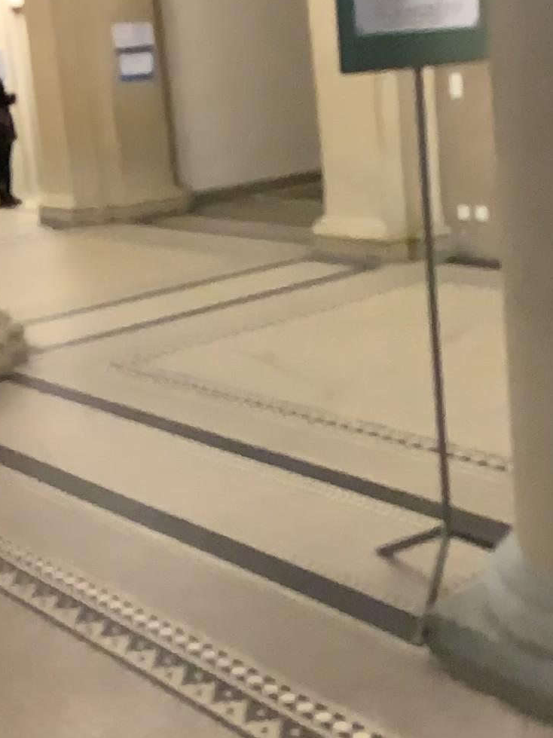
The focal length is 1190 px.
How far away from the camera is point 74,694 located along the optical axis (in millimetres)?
2958

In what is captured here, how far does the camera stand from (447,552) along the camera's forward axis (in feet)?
11.3

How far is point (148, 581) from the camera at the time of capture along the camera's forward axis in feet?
11.7

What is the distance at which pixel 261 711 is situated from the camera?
2797 mm

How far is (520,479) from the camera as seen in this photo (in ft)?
8.87

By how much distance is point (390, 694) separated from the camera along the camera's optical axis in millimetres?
2804

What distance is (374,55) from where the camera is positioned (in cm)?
286

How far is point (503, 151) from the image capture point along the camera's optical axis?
2.51m

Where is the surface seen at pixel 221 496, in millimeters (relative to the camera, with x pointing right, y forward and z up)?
(-185, 4130, -430)

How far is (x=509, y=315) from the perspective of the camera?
2.60 metres

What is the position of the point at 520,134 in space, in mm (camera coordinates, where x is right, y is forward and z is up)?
(514, 2456, 492)

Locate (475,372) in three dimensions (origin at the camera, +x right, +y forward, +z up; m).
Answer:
(0.82, 4.91, -0.01)
